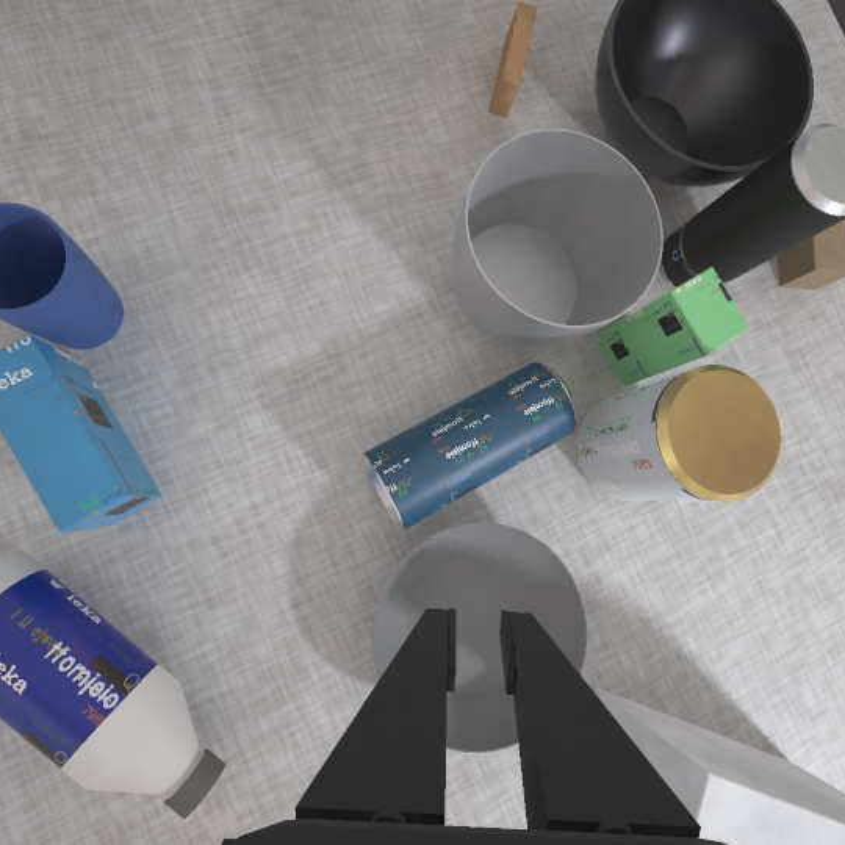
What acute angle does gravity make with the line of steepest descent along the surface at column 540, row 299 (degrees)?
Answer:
90 deg
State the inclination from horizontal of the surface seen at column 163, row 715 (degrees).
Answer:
58 deg
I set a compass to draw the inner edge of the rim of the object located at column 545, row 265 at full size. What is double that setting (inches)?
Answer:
4.5in
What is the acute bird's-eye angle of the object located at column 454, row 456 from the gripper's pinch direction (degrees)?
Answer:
31 deg
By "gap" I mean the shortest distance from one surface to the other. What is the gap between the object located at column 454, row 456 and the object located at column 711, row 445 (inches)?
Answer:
0.5in
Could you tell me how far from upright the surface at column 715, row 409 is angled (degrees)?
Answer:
90 deg
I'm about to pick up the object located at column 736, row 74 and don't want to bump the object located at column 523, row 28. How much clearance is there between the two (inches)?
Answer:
1.9in
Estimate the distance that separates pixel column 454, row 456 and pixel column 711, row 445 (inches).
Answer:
5.4in
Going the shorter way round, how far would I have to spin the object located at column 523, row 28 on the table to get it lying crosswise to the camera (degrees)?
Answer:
78 deg
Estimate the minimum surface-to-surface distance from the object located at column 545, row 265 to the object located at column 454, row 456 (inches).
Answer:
0.4in
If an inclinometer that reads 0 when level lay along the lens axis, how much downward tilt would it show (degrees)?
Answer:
79 deg
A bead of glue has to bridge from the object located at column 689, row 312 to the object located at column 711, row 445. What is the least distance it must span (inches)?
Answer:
0.3in
